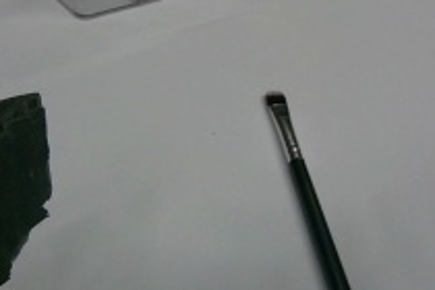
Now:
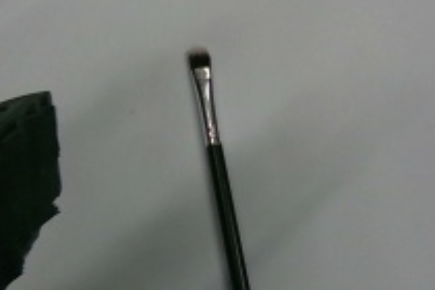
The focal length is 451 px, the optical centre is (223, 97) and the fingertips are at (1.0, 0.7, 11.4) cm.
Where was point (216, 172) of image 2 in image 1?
[302, 181]
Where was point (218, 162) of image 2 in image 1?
[302, 172]
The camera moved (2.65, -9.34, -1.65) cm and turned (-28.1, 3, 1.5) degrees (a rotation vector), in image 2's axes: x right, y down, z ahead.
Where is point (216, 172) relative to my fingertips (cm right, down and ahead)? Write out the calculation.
Match in image 1: (302, 181)
Lens distortion: small
Without the rotation = (302, 181) rotated by (28.1, -3, -1.5) degrees = (279, -47)
Parallax in y = -47 - 172 = -219 px
Pixels from centre = -47 - 97 = -144 px
Depth = (focal length * move down - pixels from centre * move ahead) / parallax = (451 * (-9.34) - (-144) * (-1.65)) / (-219) = (-4212.34 - 237.6) / (-219) = -4449.94 / (-219) = 20.3 cm
Right of the camera = (x - centre x) * depth / focal length = (216 - 223) * 20.3 / 451 = -0.3 cm
Down from the camera = (y - centre y) * depth / focal length = (172 - 97) * 20.3 / 451 = 3.4 cm
Offset = (right, down, depth) - fingertips = (-0.3, 3.4, 20.3) - (1.0, 0.7, 11.4) = (-1.3, 2.7, 8.9) cm
Is that point where the fingertips would close? no
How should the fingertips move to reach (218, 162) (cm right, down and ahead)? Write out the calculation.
Match in image 1: (302, 172)
Lens distortion: small
Without the rotation = (302, 172) rotated by (28.1, -3, -1.5) degrees = (279, -57)
Parallax in y = -57 - 162 = -219 px
Pixels from centre = -57 - 97 = -154 px
Depth = (focal length * move down - pixels from centre * move ahead) / parallax = (451 * (-9.34) - (-154) * (-1.65)) / (-219) = (-4212.34 - 254.1) / (-219) = -4466.44 / (-219) = 20.4 cm
Right of the camera = (x - centre x) * depth / focal length = (218 - 223) * 20.4 / 451 = -0.2 cm
Down from the camera = (y - centre y) * depth / focal length = (162 - 97) * 20.4 / 451 = 2.9 cm
Offset = (right, down, depth) - fingertips = (-0.2, 2.9, 20.4) - (1.0, 0.7, 11.4) = (-1.2, 2.2, 9.0) cm
Is that point where the fingertips would close? no
